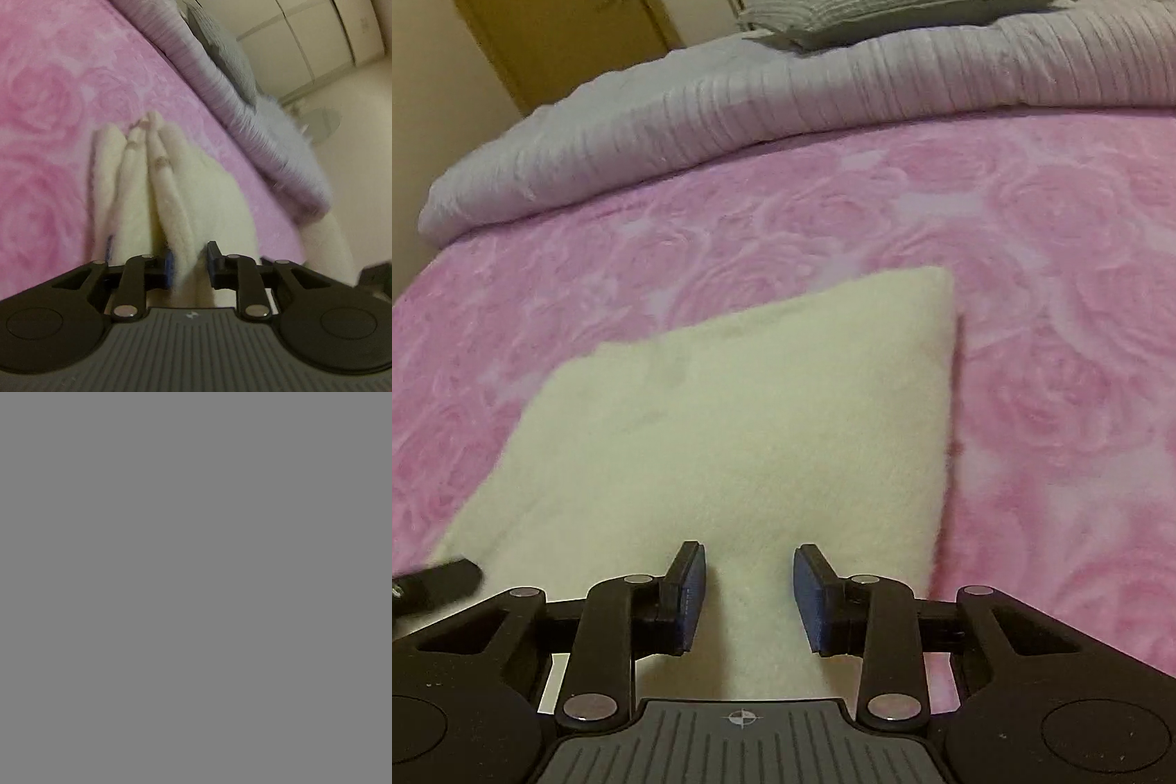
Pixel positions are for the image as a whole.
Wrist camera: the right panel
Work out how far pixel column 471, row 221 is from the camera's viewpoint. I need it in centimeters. 83.2cm
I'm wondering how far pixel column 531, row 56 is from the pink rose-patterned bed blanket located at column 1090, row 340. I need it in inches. 97.5in
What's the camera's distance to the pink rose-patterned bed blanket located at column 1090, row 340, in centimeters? 26.0cm
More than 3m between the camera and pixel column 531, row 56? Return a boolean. false
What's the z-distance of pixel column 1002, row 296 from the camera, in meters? 0.308m
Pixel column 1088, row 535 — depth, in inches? 7.3in
